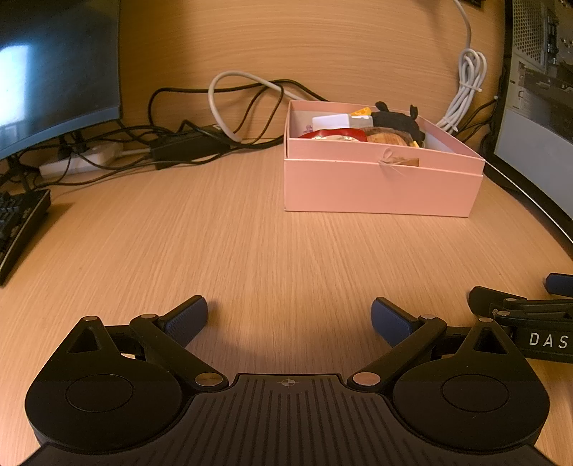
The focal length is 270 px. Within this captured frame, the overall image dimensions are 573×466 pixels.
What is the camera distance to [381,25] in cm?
29.0

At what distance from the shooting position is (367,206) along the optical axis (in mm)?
238

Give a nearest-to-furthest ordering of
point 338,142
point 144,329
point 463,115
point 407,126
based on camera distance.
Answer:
point 144,329
point 338,142
point 407,126
point 463,115

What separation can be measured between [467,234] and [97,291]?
1.060 feet

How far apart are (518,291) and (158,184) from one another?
1.241 feet

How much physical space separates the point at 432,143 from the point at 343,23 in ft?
0.693

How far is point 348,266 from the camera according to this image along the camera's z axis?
7.45 inches

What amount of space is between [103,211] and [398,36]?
455mm

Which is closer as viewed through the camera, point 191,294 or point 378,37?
point 191,294

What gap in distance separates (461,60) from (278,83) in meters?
0.296

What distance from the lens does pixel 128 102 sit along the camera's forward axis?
33.7 centimetres

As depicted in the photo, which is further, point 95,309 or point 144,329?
point 95,309

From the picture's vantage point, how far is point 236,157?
0.333m

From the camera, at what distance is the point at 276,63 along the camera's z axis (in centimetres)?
33.0

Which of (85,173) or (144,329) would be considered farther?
(85,173)

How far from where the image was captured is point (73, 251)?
0.188 meters

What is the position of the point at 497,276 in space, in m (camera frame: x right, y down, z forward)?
(0.179, 0.036, 0.180)

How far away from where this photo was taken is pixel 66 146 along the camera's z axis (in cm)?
31.0

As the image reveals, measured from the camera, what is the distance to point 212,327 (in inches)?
5.78

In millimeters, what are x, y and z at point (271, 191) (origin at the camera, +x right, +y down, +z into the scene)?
(-17, -44, 269)

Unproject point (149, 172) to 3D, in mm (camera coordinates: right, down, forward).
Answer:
(-176, -79, 303)

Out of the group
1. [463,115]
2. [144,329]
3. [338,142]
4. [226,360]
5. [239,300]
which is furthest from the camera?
[463,115]

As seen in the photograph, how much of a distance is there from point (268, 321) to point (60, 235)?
233 mm
